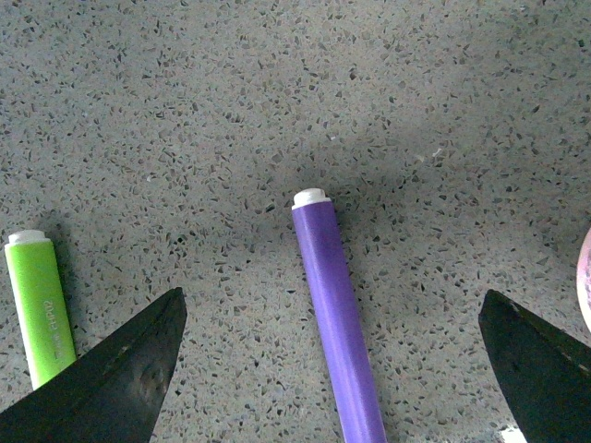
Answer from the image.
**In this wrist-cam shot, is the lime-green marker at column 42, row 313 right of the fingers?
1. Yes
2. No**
2

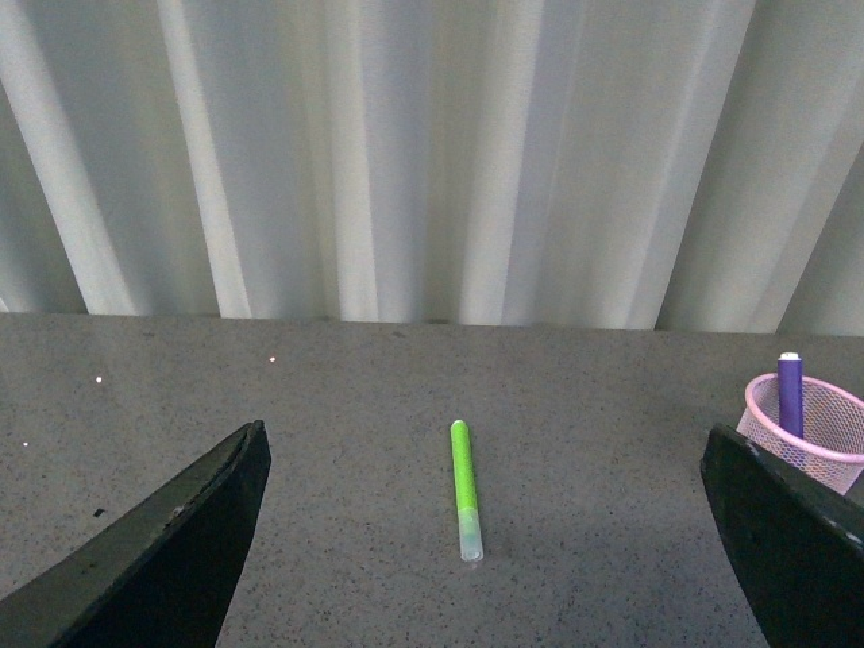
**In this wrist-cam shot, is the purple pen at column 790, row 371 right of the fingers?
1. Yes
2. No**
1

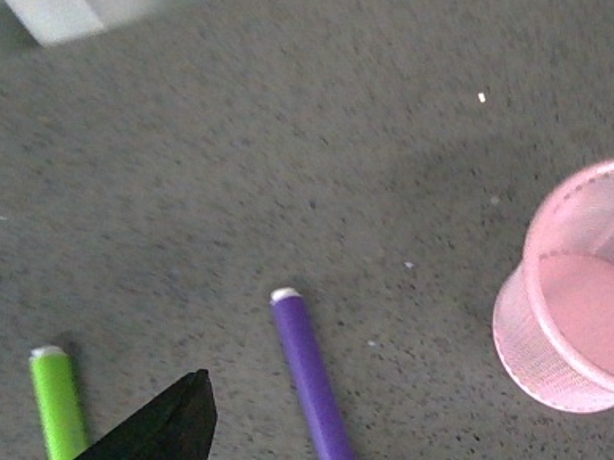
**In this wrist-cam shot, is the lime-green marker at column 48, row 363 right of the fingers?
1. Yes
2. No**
2

